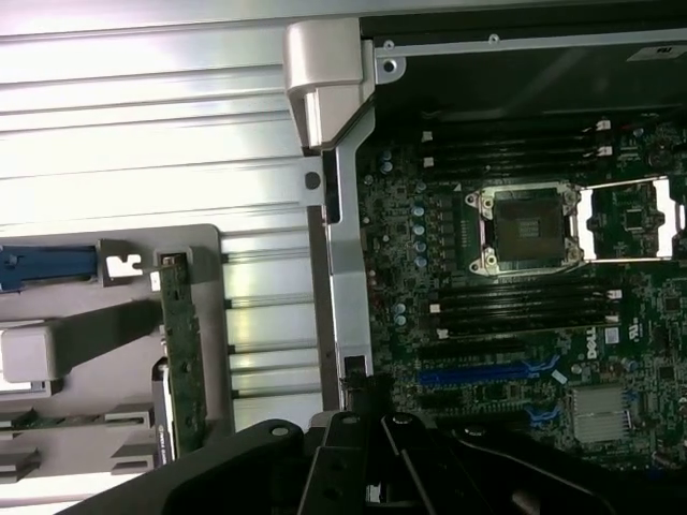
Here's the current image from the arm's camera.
A straight line from the open processor socket at pixel (526,225) to the gpu at pixel (184,355) would be 28.9 centimetres long.
The gpu at pixel (184,355) lies at roughly 30.9 centimetres from the camera.
Of the surface at (360,298) and the surface at (432,106), the one with the larger depth is the surface at (432,106).
The open processor socket at pixel (526,225) has a depth from the camera of 34.9 centimetres.
The z-distance from the camera to the surface at (34,352) is 22.0 centimetres.
Going straight from the surface at (34,352) to the surface at (360,298) covers 17.4 centimetres.
